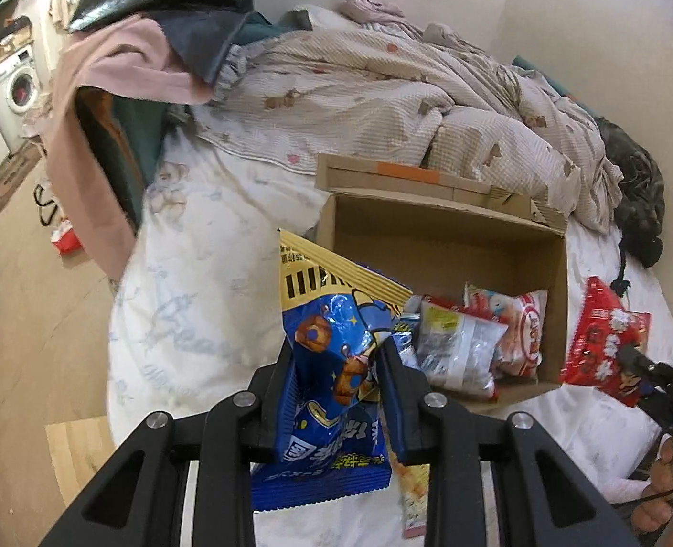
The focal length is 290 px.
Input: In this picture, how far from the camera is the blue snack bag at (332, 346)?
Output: Approx. 0.090 m
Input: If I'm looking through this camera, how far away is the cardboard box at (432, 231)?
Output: Approx. 0.309 m
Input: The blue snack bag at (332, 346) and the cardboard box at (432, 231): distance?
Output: Approx. 0.253 m
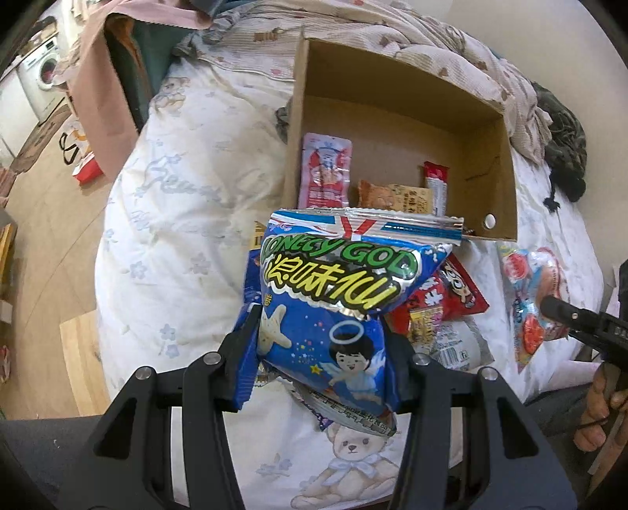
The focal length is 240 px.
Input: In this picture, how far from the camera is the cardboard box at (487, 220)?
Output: Approx. 0.279 m
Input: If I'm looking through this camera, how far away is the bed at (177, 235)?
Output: Approx. 0.226 m
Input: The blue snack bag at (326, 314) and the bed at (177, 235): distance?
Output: Approx. 0.214 m
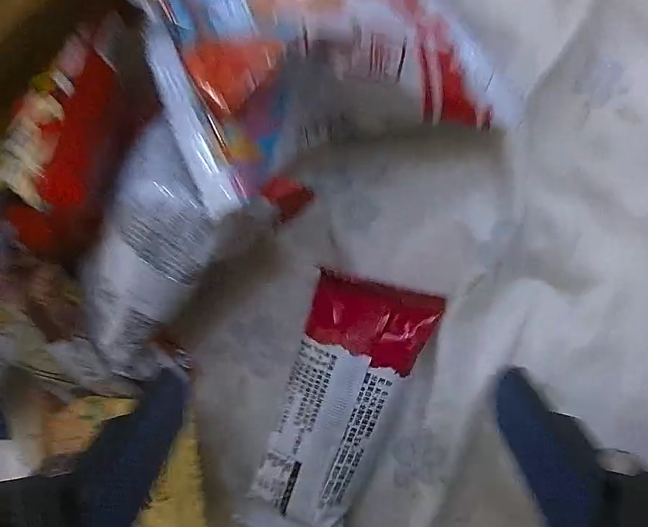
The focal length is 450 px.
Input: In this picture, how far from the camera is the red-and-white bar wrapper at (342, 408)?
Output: Approx. 0.143 m
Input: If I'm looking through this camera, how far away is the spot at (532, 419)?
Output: Approx. 0.084 m
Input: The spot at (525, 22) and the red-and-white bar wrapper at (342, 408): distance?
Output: Approx. 0.151 m
